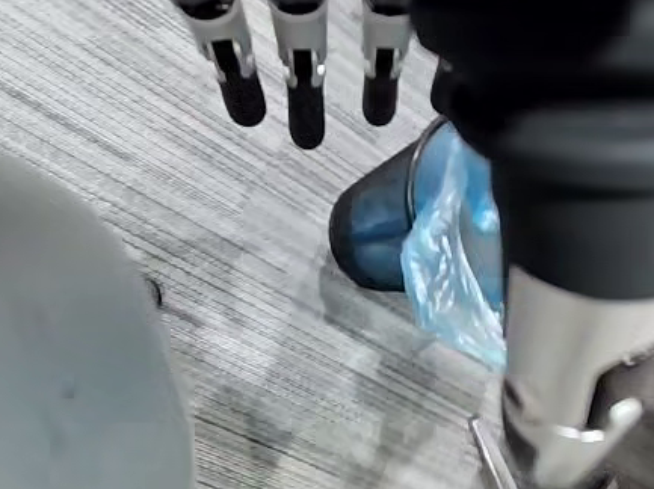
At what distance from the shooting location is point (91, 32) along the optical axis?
1.817 ft

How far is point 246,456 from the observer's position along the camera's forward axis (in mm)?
587

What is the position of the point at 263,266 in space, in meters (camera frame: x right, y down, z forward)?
(-0.082, 0.028, 0.614)

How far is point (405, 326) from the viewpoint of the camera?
2.267 feet

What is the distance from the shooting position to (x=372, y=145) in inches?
27.43

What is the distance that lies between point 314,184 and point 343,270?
13.1 cm

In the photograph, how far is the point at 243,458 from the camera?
586mm

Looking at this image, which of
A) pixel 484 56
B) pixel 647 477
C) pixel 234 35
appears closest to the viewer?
pixel 484 56

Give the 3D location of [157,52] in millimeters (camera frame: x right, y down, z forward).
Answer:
(-213, -246, 582)

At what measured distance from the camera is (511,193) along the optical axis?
0.184 feet

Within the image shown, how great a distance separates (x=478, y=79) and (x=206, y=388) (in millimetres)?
581

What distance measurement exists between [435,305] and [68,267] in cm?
24.0

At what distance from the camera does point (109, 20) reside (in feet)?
1.84

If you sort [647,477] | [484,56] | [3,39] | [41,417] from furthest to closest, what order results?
[647,477]
[3,39]
[41,417]
[484,56]

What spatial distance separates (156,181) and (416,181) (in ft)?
1.05

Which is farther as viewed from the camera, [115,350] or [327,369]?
[327,369]

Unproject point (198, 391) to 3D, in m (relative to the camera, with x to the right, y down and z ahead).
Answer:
(-0.152, 0.176, 0.572)

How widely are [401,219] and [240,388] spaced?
0.30 m

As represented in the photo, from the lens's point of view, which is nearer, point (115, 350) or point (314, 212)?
point (115, 350)

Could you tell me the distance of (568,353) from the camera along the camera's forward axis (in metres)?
0.06

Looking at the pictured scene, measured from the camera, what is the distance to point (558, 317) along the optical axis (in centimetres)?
6.0

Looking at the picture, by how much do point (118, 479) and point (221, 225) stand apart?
0.39 metres

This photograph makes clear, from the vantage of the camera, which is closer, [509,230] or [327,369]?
[509,230]
